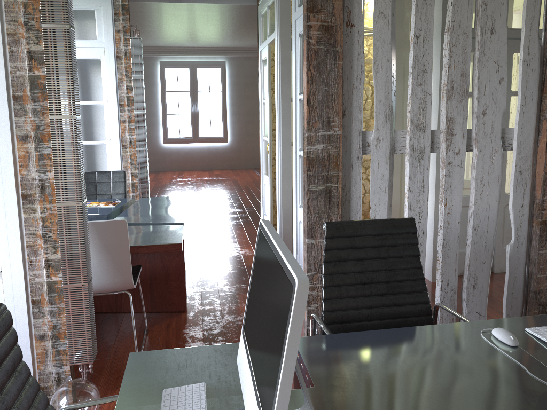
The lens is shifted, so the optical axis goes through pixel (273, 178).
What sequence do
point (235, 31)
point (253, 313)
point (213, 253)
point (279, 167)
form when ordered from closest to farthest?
1. point (253, 313)
2. point (279, 167)
3. point (213, 253)
4. point (235, 31)

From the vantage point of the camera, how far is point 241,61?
11722 mm

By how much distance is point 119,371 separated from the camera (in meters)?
2.77

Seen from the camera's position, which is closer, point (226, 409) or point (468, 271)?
point (226, 409)

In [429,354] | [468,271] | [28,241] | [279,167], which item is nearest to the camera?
[429,354]

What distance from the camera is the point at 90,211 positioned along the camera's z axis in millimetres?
4039

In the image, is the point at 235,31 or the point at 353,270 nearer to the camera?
the point at 353,270

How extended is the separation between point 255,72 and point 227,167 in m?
2.49

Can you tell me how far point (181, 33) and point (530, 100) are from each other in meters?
7.98

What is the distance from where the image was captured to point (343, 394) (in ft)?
4.25

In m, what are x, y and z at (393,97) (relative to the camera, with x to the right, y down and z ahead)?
(0.60, -0.40, 2.35)

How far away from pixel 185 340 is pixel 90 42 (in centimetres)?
343

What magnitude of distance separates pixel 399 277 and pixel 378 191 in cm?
50

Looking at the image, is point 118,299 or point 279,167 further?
point 279,167

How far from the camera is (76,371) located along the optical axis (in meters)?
2.78

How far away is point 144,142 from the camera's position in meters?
5.22

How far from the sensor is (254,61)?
1177 cm

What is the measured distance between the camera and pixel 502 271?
433cm

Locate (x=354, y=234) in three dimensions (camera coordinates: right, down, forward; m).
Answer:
(0.35, 0.24, 2.05)

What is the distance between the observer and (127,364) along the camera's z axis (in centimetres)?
146

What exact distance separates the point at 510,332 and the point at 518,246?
3.56 feet

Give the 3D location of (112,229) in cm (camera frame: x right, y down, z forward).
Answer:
(-89, 28, 261)

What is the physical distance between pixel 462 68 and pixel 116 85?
384cm
